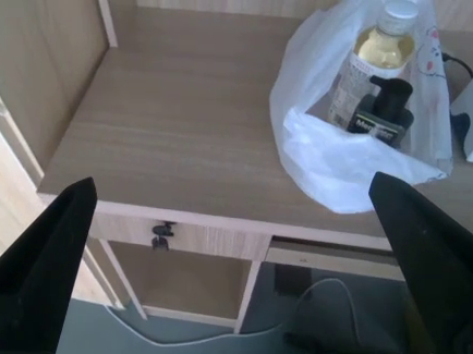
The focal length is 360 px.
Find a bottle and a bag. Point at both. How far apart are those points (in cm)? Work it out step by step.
Bottle: pixel (380, 119), depth ~ 40.9 cm
Bag: pixel (332, 158), depth ~ 38.9 cm
Difference across the image ~ 7.9 cm
Depth difference = 40.9 - 38.9 = 2.0 cm
Total distance = sqrt(difference across the image**2 + depth difference**2) = sqrt(7.9**2 + 2.0**2) = 8.1 cm
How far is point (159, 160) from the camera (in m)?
0.502
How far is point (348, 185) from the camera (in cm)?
39.4
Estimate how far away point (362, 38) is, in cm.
42.4
